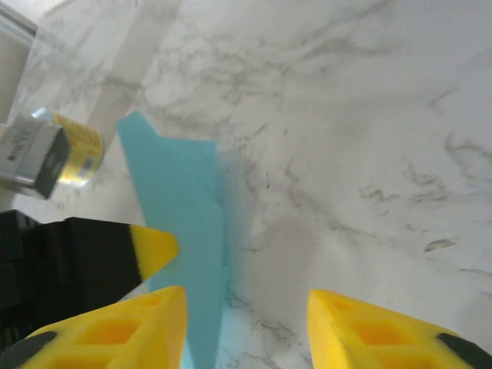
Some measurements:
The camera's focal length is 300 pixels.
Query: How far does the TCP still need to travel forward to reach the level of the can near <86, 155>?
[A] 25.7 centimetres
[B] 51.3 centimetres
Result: A
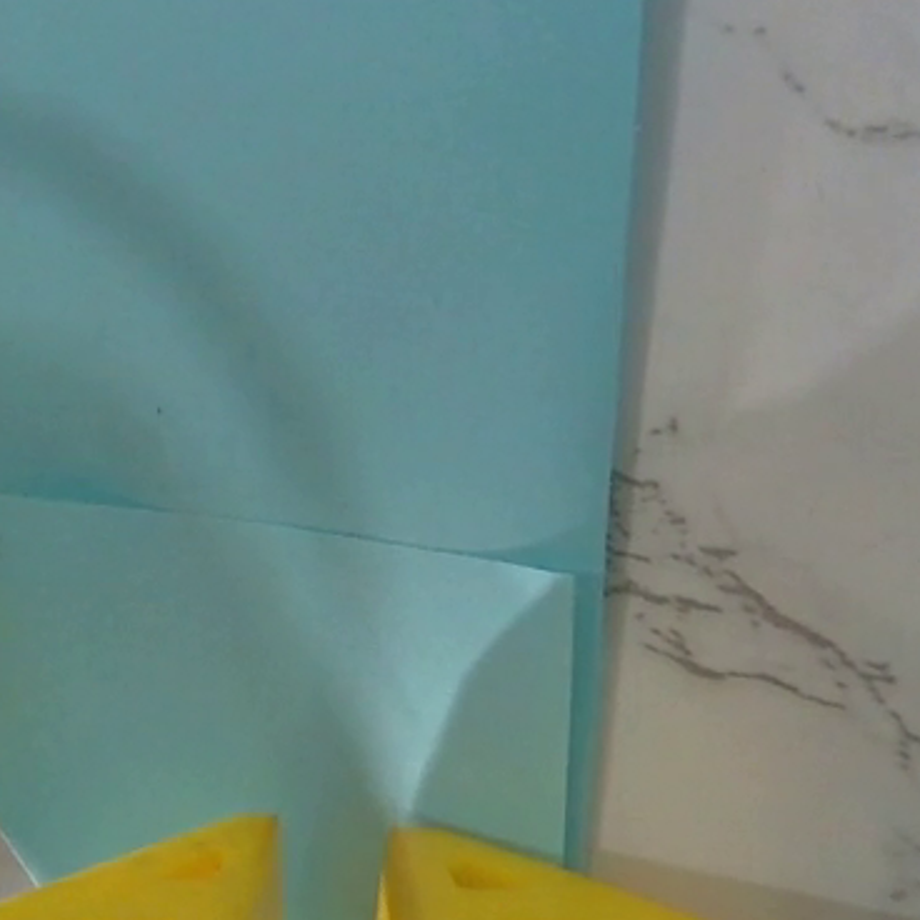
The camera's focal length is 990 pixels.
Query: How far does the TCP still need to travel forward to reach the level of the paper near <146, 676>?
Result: 1.7 centimetres.
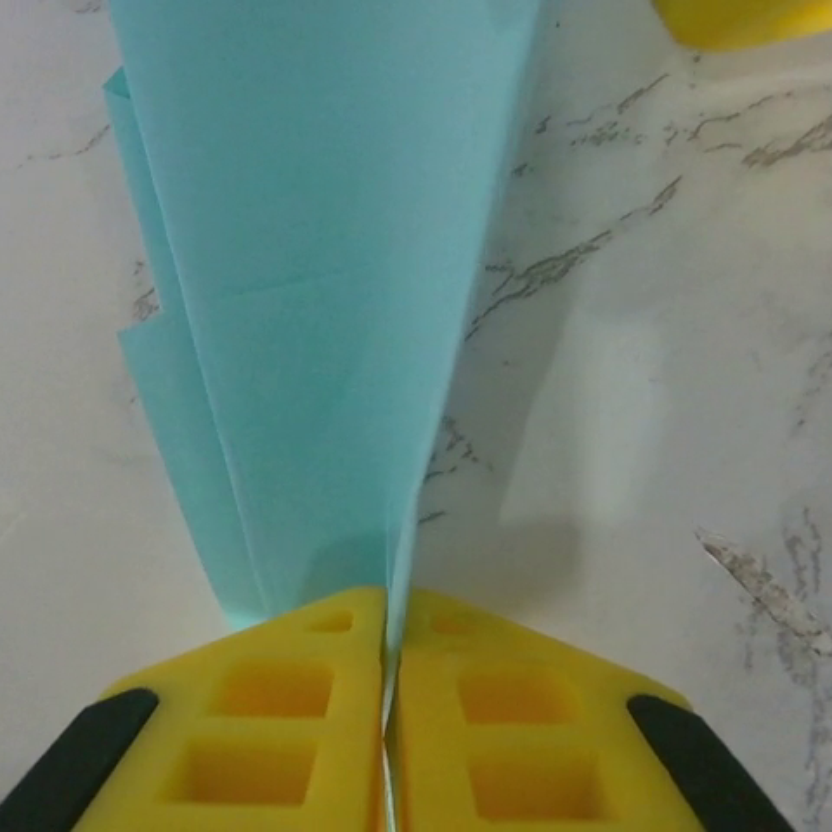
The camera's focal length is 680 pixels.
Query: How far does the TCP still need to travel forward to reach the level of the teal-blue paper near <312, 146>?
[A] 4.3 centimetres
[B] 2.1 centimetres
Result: A
